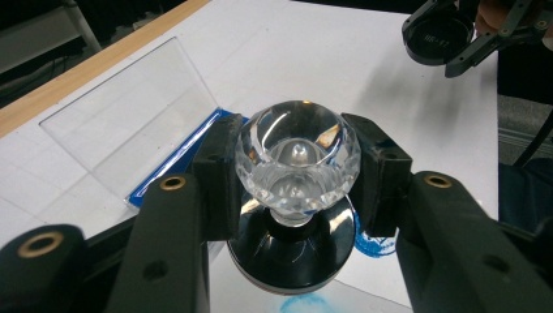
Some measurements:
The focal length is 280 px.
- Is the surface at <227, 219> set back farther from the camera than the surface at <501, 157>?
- No
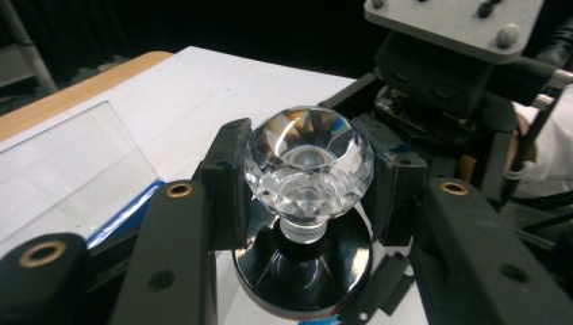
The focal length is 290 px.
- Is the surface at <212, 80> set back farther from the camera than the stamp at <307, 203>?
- Yes
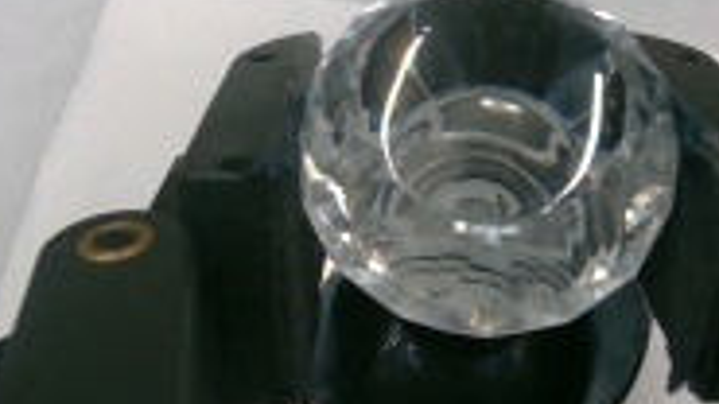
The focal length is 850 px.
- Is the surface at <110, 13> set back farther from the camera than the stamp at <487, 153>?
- Yes
